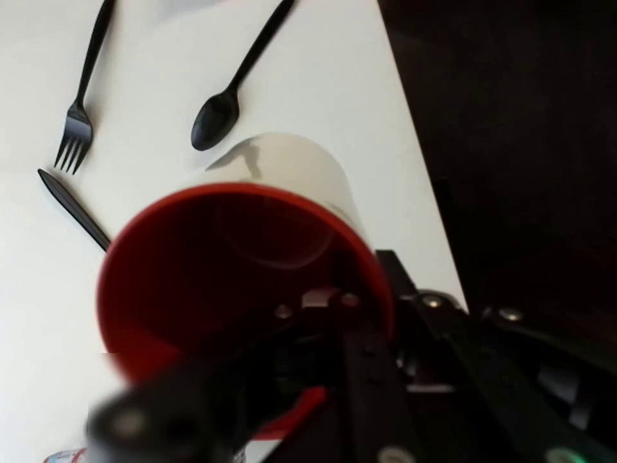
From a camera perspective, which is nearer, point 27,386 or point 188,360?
point 188,360

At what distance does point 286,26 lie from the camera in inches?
13.58

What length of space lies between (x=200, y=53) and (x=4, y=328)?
0.316 metres

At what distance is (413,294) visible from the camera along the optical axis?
0.137m

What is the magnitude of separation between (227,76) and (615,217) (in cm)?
116.6

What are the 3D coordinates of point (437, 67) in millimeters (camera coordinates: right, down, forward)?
(303, -389, 1143)

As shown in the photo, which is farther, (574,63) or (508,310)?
(574,63)

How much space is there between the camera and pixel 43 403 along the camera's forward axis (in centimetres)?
44.9

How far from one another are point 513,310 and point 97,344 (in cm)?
40.0

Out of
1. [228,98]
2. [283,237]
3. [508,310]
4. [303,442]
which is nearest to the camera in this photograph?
[303,442]

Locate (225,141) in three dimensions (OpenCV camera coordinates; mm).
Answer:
(-65, -71, 369)

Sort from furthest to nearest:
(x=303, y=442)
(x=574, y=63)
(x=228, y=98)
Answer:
(x=574, y=63) → (x=228, y=98) → (x=303, y=442)

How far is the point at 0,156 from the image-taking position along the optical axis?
386 millimetres

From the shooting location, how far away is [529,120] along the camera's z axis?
45.99 inches

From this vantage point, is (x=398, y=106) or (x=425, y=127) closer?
(x=398, y=106)

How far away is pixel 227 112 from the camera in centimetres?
35.3

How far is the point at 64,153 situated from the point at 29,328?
17.6cm

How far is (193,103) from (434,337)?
0.306 meters

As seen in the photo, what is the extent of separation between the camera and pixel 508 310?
0.415 ft

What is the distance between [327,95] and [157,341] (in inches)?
9.69

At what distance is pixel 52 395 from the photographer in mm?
445

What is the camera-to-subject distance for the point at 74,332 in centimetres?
42.5

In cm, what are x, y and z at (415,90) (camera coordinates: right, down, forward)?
(25.6, -34.0, 115.8)
